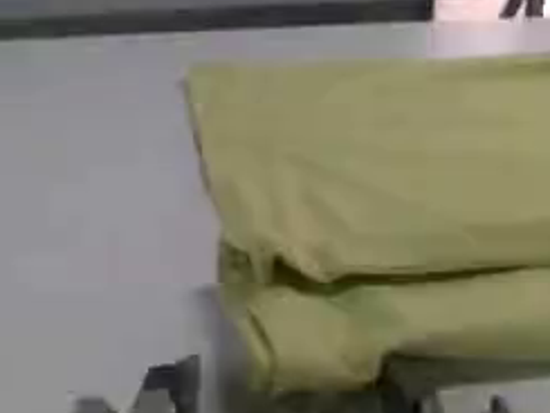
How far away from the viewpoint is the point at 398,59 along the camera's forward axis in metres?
0.50

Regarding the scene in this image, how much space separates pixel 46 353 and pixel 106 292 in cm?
3.7

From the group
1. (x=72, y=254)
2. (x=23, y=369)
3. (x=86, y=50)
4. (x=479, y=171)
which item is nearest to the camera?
(x=23, y=369)

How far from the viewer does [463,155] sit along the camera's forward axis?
362mm

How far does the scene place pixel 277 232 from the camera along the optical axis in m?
0.29

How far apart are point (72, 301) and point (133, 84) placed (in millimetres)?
232

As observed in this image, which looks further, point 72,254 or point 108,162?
point 108,162

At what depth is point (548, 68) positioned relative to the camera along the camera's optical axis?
0.48 m

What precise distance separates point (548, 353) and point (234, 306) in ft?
0.33

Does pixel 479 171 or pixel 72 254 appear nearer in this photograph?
pixel 72 254

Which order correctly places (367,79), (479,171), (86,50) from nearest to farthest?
(479,171), (367,79), (86,50)

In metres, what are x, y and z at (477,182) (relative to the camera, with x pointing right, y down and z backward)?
(0.091, -0.011, -0.337)

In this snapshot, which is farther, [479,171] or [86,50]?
[86,50]

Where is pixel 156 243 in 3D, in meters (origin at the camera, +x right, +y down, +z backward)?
(-0.049, 0.015, -0.303)

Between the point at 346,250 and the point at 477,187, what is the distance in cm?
8.6

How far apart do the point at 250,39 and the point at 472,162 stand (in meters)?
0.25

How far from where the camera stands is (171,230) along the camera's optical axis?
1.025 ft

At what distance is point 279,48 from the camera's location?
0.53m

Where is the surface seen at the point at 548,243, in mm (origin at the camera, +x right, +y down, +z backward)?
(106, 14, -291)

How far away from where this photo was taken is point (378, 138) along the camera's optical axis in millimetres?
379

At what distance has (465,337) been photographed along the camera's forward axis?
0.24 metres

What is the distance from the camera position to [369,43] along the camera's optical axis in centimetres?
53.8

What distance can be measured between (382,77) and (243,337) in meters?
0.27
